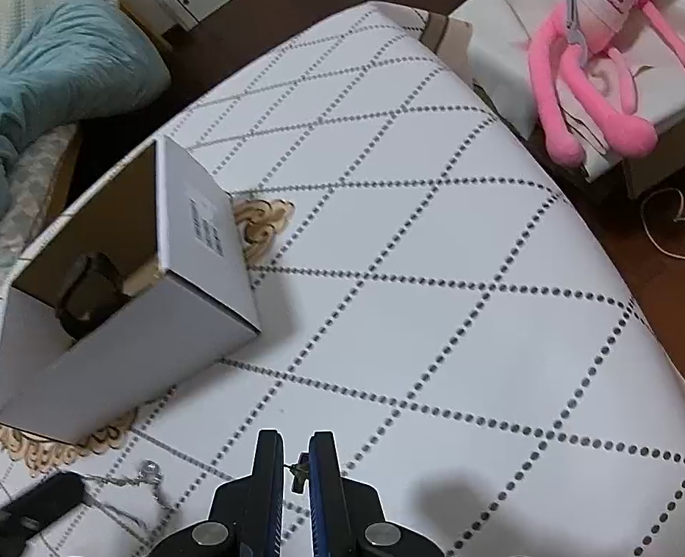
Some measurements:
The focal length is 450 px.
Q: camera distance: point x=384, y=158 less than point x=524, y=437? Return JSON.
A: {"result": false}
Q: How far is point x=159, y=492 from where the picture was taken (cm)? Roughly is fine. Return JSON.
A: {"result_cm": 22}
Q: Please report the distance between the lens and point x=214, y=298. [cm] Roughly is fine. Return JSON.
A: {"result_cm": 21}
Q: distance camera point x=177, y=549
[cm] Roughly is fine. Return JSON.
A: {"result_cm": 6}
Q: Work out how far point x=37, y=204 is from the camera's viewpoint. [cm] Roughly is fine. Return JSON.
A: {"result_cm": 66}
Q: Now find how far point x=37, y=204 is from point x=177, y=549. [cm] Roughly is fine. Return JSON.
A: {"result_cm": 80}
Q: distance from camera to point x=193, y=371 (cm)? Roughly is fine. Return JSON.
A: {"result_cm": 25}
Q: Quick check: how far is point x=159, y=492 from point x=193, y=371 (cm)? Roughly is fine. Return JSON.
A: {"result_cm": 7}
